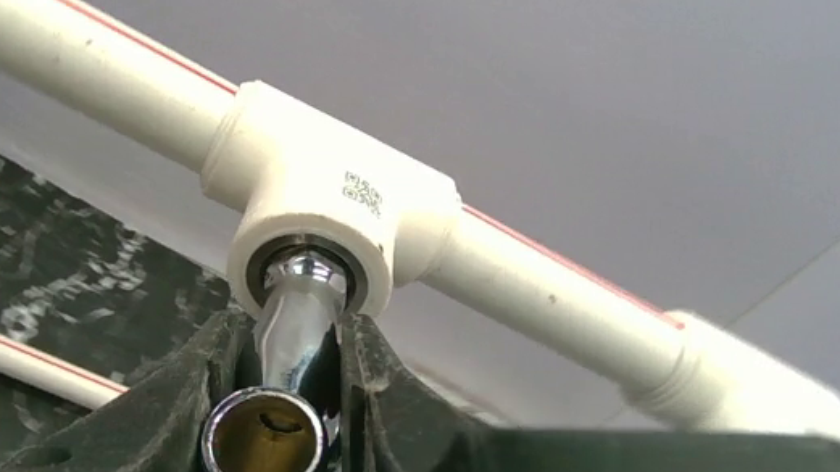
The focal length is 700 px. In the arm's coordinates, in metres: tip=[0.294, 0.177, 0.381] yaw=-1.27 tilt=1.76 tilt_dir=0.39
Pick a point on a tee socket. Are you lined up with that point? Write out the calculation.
Tee socket: pixel (334, 215)
Where the gripper would land if lowered straight down: (288, 328)
Gap right in the picture: about 0.000 m
Gap up in the picture: about 0.014 m
Picture right, in the arm's axes = (cos(yaw), sin(yaw)) = (cos(-1.27), sin(-1.27)) = (0.296, -0.955)
Picture up, in the arm's axes = (-sin(yaw), cos(yaw)) = (0.955, 0.296)
Move = gap right * picture right + gap up * picture up = 0.000 * (0.296, -0.955) + 0.014 * (0.955, 0.296) = (0.013, 0.004) m
Target = tip + move = (0.294, 0.177) + (0.013, 0.004) = (0.307, 0.181) m
Length of the move = sqrt(0.013^2 + 0.004^2) = 0.014 m
Lined up (within 0.02 m)? 0.014 < 0.02, so yes
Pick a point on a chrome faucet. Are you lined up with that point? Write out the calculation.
Chrome faucet: pixel (273, 438)
Where the gripper would land if lowered straight down: (288, 328)
Gap right in the picture: about -0.006 m
Gap up in the picture: about -0.038 m
Picture right, in the arm's axes = (cos(yaw), sin(yaw)) = (cos(-1.27), sin(-1.27)) = (0.296, -0.955)
Picture up, in the arm's axes = (-sin(yaw), cos(yaw)) = (0.955, 0.296)
Move = gap right * picture right + gap up * picture up = -0.006 * (0.296, -0.955) + (-0.038) * (0.955, 0.296) = (-0.038, -0.006) m
Target = tip + move = (0.294, 0.177) + (-0.038, -0.006) = (0.256, 0.171) m
Length of the move = sqrt((-0.038)^2 + (-0.006)^2) = 0.038 m
Lined up (within 0.02 m)? 0.038 >= 0.02, so no
